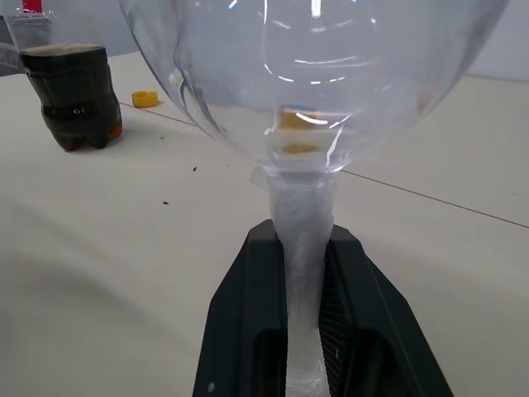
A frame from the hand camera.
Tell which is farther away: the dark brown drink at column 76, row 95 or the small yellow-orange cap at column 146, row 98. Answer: It's the small yellow-orange cap.
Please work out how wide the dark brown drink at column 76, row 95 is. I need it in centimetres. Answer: 6.1cm, roughly.
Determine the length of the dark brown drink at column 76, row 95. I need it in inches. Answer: Best guess, 3.5in.
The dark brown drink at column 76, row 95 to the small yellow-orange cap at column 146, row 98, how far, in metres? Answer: Just about 0.122m.
